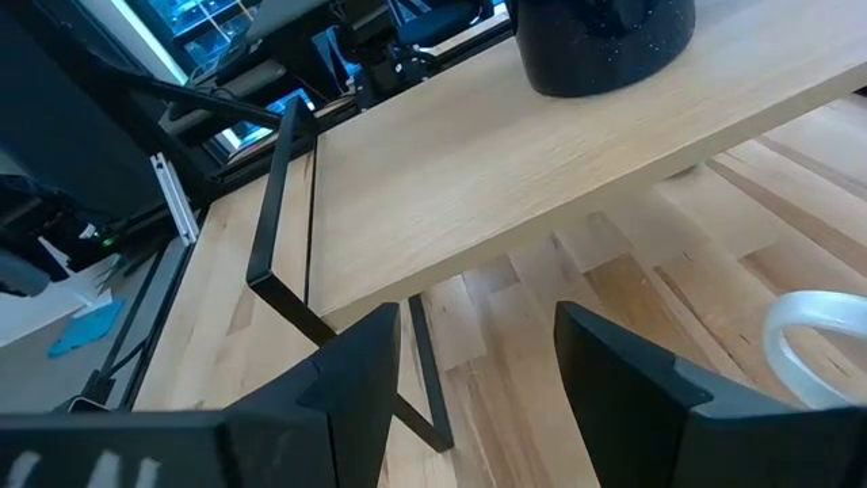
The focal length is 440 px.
With a dark bar growing down from the image's top, would the black mug stay uncovered longer than the handle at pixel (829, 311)?
(A) no
(B) yes
(A) no

If you sort the black mug and the handle by x ascending, which is at index 0, the black mug or the handle?
(A) the handle
(B) the black mug
(B) the black mug

From the camera's view, a person staring at the black mug hears 'look at the handle'. Which way do they turn, left or right?
(A) left
(B) right
(B) right

